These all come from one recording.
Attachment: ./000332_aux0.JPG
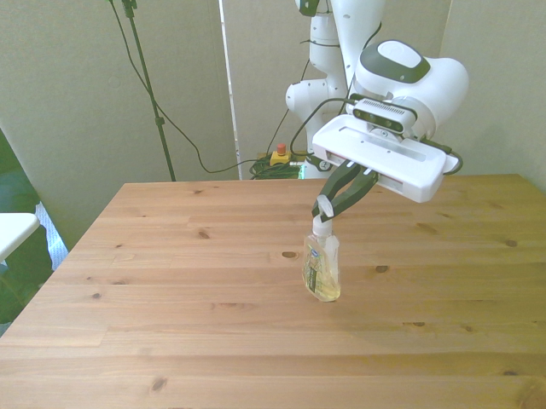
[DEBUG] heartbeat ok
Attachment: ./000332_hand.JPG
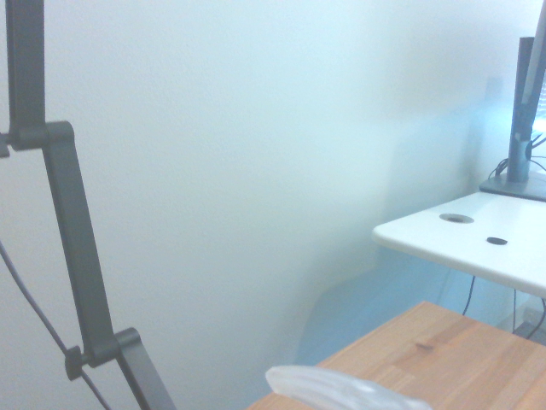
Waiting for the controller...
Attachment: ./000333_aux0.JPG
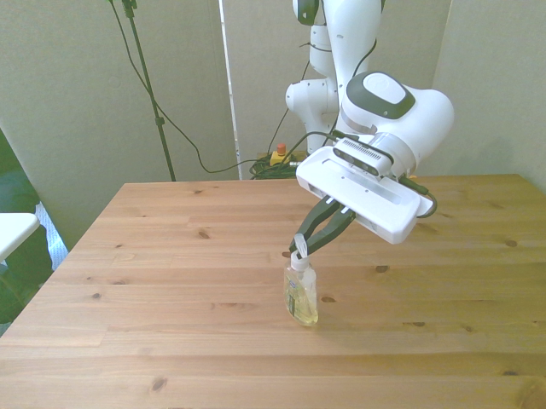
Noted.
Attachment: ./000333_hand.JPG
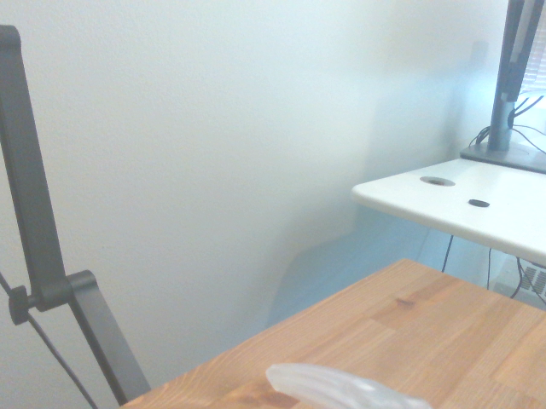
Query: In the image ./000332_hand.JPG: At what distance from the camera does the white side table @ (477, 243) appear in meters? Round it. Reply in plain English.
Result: Close to 0.91 metres.
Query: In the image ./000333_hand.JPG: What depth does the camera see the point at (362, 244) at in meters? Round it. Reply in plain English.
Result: I'd say 1.17 metres.
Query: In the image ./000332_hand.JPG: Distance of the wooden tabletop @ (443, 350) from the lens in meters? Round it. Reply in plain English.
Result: Looks like 0.61 metres.
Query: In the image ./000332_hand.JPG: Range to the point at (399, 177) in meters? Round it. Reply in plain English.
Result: Approximately 1.13 metres.
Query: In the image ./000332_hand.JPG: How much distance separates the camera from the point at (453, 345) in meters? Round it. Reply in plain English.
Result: Its depth is about 0.63 metres.
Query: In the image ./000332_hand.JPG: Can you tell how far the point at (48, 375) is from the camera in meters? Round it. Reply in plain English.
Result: Close to 0.65 metres.
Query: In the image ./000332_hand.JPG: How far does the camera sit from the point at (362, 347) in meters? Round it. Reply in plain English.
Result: The depth is 0.61 metres.
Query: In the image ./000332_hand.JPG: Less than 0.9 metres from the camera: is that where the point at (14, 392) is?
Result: yep
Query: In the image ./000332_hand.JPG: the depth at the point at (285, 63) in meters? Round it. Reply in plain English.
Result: Depth: 0.81 metres.
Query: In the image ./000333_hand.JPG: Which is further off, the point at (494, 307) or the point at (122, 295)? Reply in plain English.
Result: The point at (122, 295).
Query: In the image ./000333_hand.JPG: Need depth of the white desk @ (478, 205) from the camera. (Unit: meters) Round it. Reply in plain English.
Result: I'd estimate 0.88 metres.
